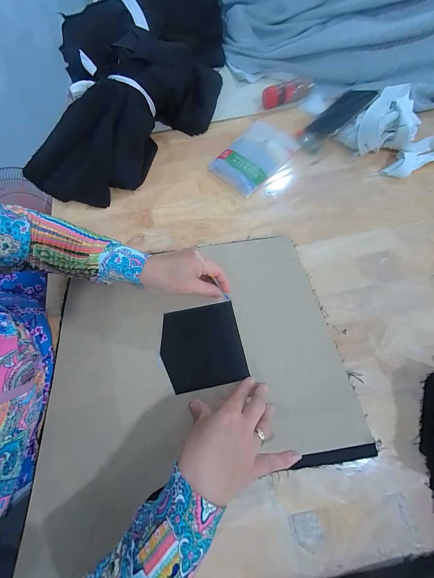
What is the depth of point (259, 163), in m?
0.458
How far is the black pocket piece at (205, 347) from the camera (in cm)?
33.7
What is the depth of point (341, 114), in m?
0.461
